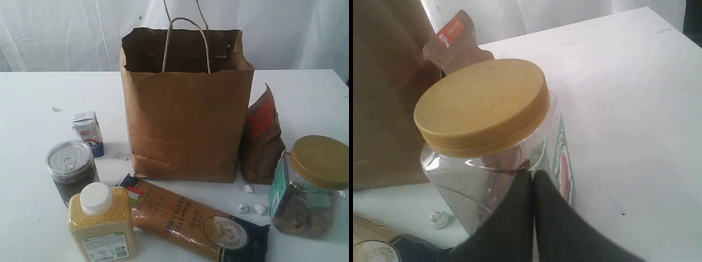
What is the Euclidean distance between the brown-orange pouch at (454, 41) and the tiny foil-wrapped ball at (438, 219)? A rough figure will do.
0.20 m
So how far away from us is the surface at (536, 61) in this picture? A rough figure will do.
0.62 m
From the camera, how far is the tiny foil-wrapped ball at (438, 219)? A rough figure will do.
0.32 m
Need to know how much deeper the surface at (593, 89) is than the brown-orange pouch at (454, 41). A rough figure will do.
0.22 m
Is the surface at (576, 19) further away from the camera than the surface at (684, 106)?
yes
